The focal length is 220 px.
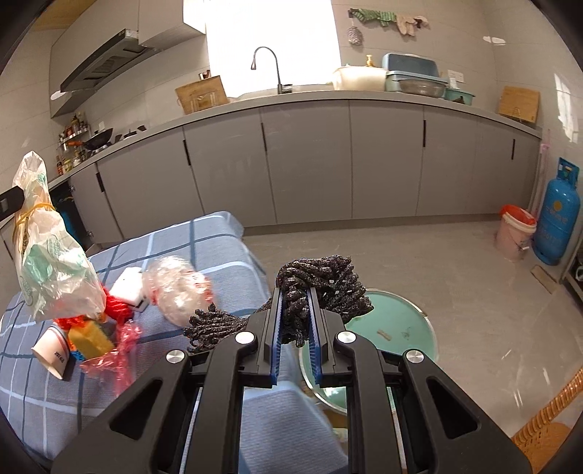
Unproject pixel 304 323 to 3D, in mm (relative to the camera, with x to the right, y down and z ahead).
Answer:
(7, 43, 110)

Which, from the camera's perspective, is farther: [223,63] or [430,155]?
[223,63]

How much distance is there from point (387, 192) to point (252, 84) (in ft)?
3.87

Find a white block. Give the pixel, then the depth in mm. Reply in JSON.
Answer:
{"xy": [129, 288], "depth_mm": 276}

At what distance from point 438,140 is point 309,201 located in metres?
0.81

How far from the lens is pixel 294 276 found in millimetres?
123

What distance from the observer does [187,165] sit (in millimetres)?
1104

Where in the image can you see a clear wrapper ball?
(178,291)

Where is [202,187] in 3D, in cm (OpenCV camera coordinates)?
(-50.5, -29.5, 117.5)

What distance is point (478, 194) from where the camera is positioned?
1078 millimetres

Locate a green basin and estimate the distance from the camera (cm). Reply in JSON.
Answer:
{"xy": [393, 328], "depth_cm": 38.7}

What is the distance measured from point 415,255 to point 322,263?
43.73 inches

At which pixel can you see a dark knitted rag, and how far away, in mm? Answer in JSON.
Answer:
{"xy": [320, 284], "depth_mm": 119}

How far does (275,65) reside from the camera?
3.699ft

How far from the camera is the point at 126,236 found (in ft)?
4.59

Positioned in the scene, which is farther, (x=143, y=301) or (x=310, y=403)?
(x=143, y=301)

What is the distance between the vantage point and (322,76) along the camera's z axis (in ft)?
4.15

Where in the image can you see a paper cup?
(51,352)

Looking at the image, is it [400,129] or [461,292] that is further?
[400,129]

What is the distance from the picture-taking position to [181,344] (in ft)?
0.74

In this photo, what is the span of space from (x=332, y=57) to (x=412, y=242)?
1.35 metres

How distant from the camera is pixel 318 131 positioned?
0.99m
